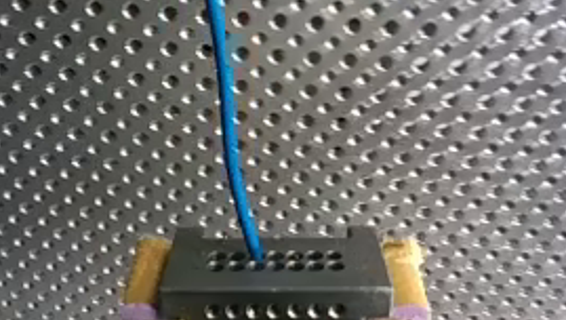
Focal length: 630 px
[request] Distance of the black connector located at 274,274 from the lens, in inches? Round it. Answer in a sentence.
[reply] From where the picture was taken, the black connector located at 274,274 is about 4 inches away.
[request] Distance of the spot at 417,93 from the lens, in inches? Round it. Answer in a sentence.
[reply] From where the picture was taken, the spot at 417,93 is about 14 inches away.
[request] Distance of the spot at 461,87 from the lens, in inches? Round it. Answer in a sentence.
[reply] From where the picture was taken, the spot at 461,87 is about 14 inches away.
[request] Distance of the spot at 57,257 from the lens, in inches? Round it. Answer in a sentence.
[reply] From where the picture was taken, the spot at 57,257 is about 17 inches away.
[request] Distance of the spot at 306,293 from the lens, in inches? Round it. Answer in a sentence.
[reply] From where the picture was taken, the spot at 306,293 is about 4 inches away.
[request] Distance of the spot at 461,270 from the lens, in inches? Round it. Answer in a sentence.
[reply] From where the picture was taken, the spot at 461,270 is about 16 inches away.
